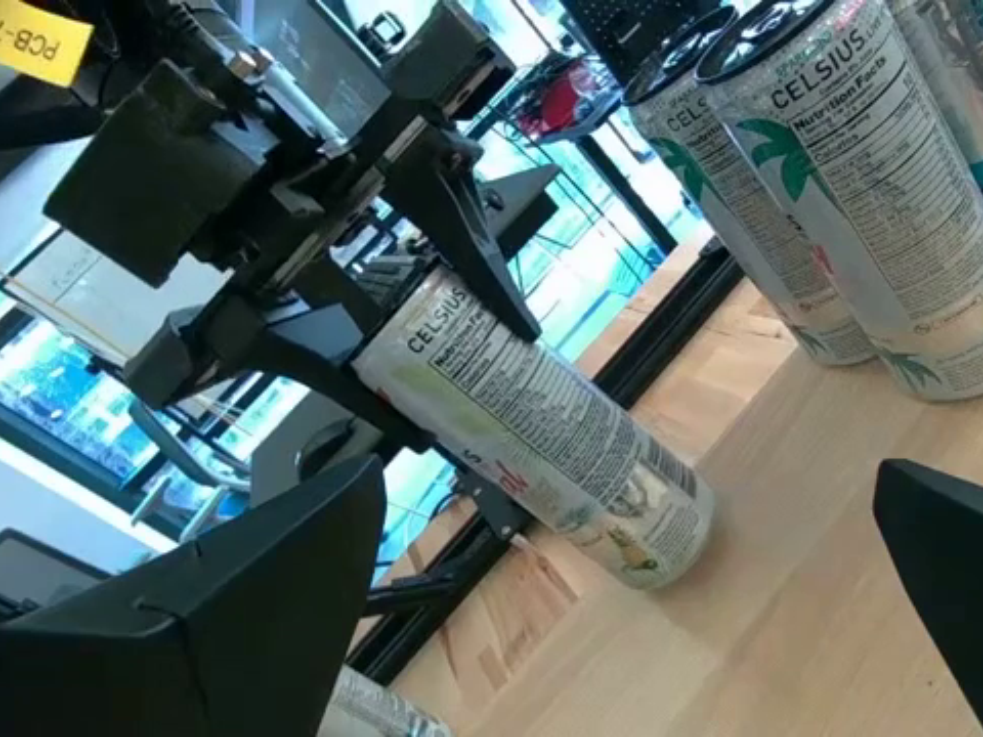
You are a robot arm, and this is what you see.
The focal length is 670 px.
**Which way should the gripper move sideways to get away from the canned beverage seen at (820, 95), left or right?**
Left

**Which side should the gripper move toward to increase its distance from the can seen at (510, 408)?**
Right

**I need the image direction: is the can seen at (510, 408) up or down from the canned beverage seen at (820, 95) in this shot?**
Down

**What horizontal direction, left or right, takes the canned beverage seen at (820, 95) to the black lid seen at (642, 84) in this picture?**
Left

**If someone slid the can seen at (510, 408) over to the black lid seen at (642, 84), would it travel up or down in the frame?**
Up

